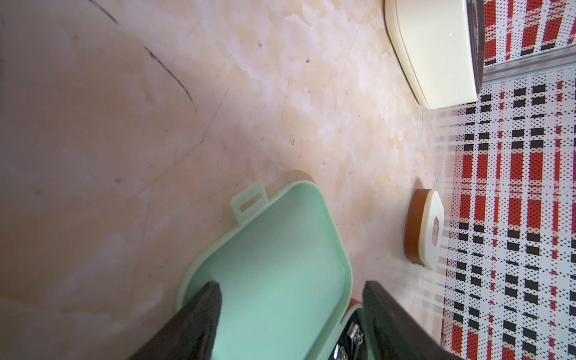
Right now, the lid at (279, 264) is 32 mm from the gripper tips.
